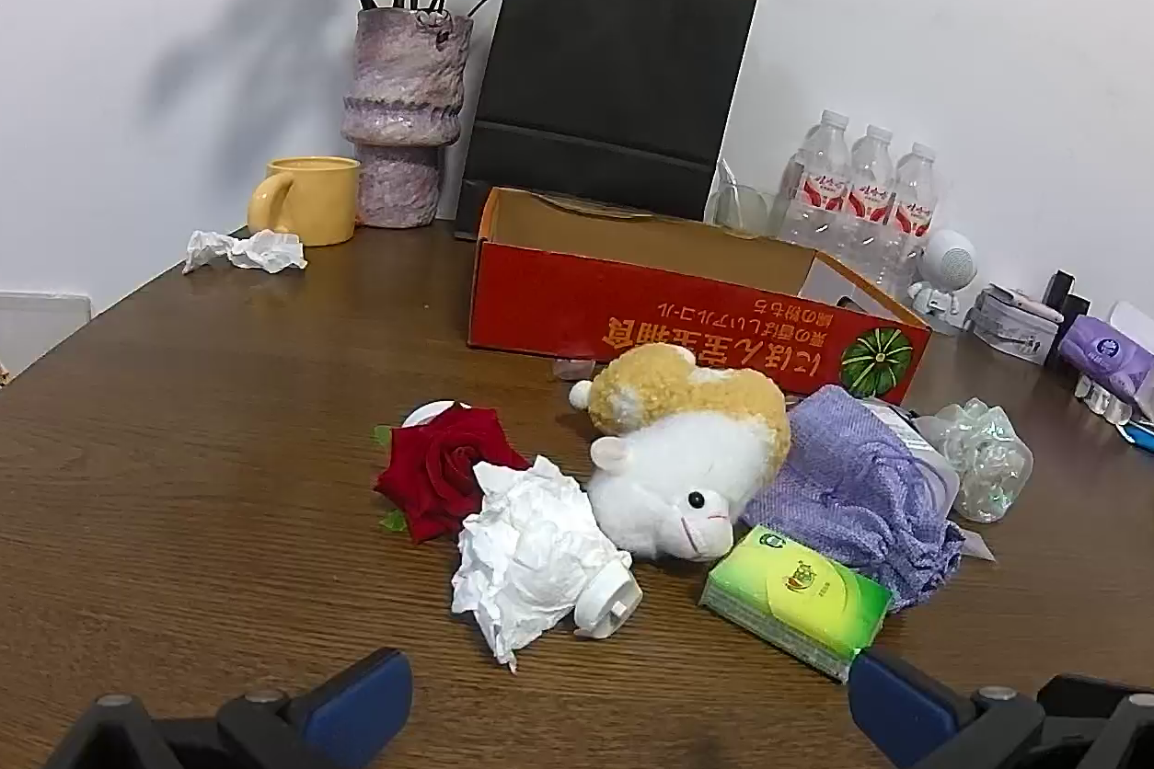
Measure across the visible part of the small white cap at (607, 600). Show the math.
Physical size: about 2.7 cm
Edge pixels: (576, 631), (632, 576)
Apparent size = sqrt((632 - 576)^2 + (631 - 576)^2) = 78 px
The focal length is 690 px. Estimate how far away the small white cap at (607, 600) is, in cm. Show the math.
Depth = focal length * physical size / apparent size = 690 * 2.7 / 78 = 23.9 cm
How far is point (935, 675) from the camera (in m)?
0.258
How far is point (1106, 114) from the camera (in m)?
0.712
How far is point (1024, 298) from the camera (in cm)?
80.4
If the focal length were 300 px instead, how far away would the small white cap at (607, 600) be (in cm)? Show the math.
Depth = focal length * physical size / apparent size = 300 * 2.7 / 78 = 10.4 cm
